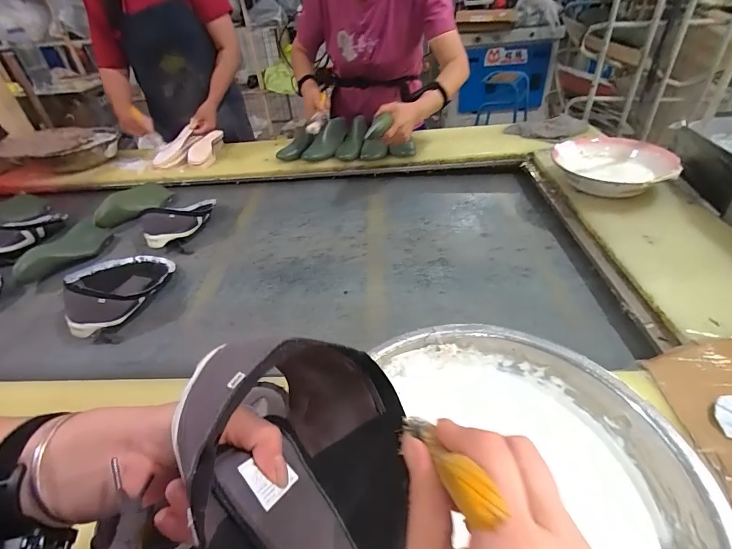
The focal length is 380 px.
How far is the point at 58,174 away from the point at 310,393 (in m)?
1.490

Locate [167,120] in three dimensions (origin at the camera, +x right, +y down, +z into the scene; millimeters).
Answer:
(-888, -688, 1705)

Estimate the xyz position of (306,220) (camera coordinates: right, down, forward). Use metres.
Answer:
(-0.156, -0.142, 1.000)

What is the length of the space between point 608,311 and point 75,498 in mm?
757

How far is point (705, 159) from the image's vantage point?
0.822m

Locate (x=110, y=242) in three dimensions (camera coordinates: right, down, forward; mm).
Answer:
(-668, -84, 994)

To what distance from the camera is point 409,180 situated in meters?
1.155

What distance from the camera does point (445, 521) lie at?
0.171m

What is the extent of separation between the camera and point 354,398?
279 millimetres

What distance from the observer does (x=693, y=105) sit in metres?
1.167

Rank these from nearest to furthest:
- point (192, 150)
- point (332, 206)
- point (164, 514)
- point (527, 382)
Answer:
point (164, 514) < point (527, 382) < point (332, 206) < point (192, 150)

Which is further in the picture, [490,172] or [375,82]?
[375,82]

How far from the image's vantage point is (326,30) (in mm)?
1199

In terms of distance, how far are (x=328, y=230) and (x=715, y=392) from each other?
2.467 ft

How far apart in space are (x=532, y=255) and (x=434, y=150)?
1.707ft

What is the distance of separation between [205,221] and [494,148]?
0.859m

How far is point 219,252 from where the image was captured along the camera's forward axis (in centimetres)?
92.2

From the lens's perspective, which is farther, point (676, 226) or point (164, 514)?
point (676, 226)

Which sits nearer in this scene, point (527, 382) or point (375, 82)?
point (527, 382)

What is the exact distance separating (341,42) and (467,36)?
175.5 cm

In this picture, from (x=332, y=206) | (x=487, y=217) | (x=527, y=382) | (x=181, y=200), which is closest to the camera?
(x=527, y=382)

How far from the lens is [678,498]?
31.7 cm

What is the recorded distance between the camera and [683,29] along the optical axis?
1098 mm
